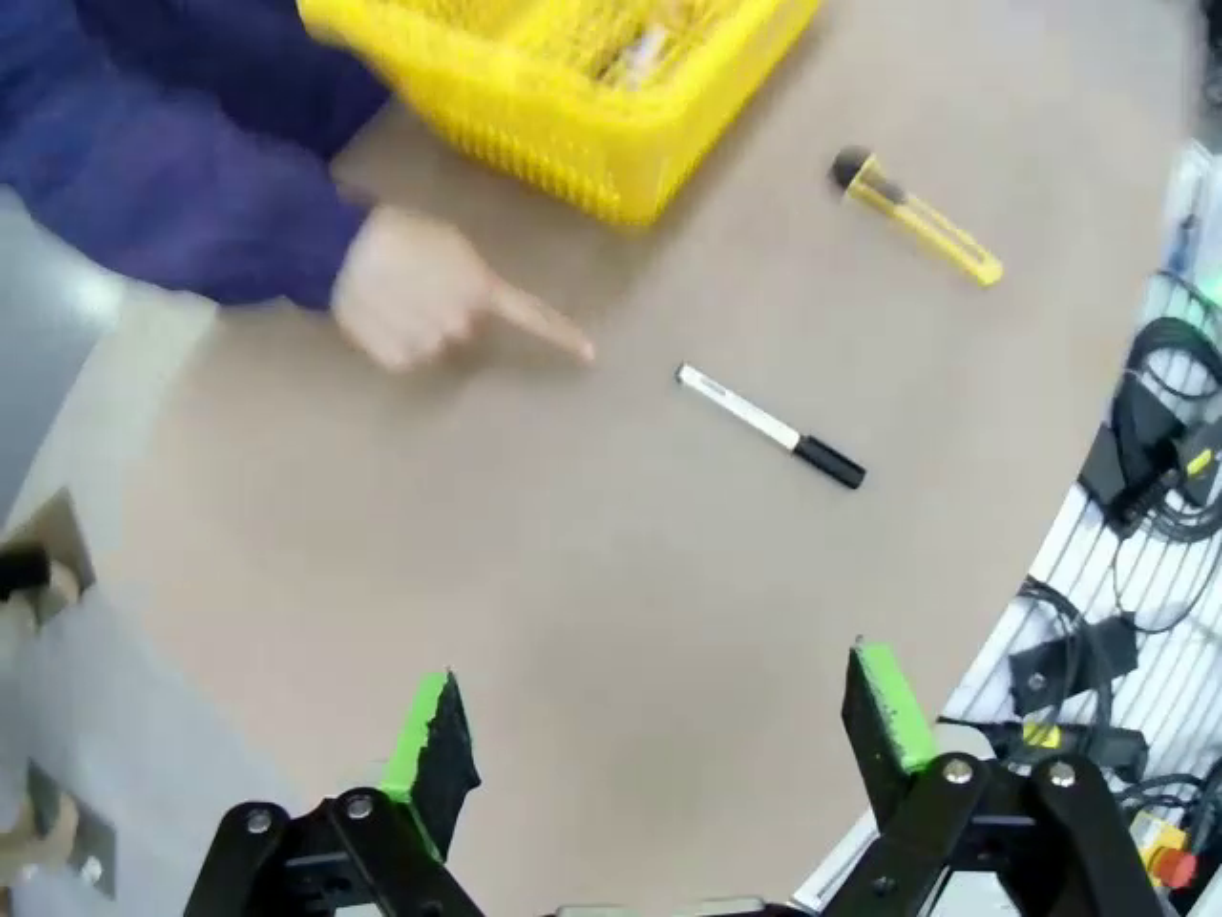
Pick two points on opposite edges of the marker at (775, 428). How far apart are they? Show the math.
Real size ≈ 13.8 cm
Edge pixels: (678, 369), (862, 481)
Size in the image = √((862 − 678)² + (481 − 369)²) = 215 px
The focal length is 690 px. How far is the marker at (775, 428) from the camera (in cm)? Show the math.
Depth = focal length × real size / size in the image = 690 × 13.8 / 215 = 44.3 cm
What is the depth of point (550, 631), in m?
0.427
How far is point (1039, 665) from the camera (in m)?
0.523
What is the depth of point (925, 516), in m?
0.420
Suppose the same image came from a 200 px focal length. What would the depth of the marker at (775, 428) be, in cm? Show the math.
Depth = focal length × real size / size in the image = 200 × 13.8 / 215 = 12.8 cm
